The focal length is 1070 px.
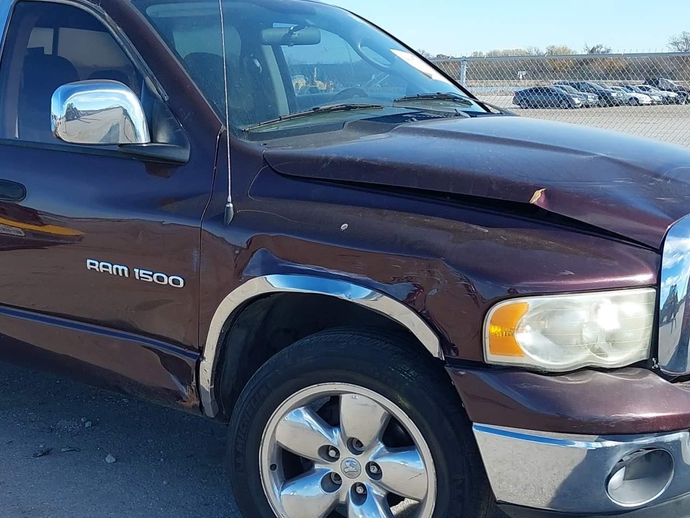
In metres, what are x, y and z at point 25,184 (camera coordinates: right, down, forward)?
(-1.21, -0.29, 3.99)

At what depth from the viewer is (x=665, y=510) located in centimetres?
306

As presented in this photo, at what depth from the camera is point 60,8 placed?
4.14 metres

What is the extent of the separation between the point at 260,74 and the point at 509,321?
1.57 metres

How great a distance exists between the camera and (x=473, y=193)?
3.13 meters

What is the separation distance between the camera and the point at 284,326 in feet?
12.0

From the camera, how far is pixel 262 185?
3.44 meters

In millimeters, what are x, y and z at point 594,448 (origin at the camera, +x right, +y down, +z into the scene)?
(668, 509, 2918)

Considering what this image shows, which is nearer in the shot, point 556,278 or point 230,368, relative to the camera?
point 556,278

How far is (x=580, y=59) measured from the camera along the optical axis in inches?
458

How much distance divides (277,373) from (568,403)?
921mm

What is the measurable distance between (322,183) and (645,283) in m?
1.01

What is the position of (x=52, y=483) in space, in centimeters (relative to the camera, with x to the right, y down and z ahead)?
(-119, 91, 424)

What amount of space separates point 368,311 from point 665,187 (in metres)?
0.95

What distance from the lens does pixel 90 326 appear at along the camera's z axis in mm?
3899

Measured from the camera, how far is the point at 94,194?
3.79 m

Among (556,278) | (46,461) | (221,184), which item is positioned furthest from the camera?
(46,461)

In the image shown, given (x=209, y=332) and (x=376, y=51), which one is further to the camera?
(x=376, y=51)

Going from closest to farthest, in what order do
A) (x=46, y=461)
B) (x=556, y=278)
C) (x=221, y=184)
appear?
(x=556, y=278), (x=221, y=184), (x=46, y=461)

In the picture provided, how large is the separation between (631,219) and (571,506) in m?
0.81

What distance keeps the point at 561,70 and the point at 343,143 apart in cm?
1073

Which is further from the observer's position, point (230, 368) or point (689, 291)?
point (230, 368)

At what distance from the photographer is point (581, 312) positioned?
2940 mm
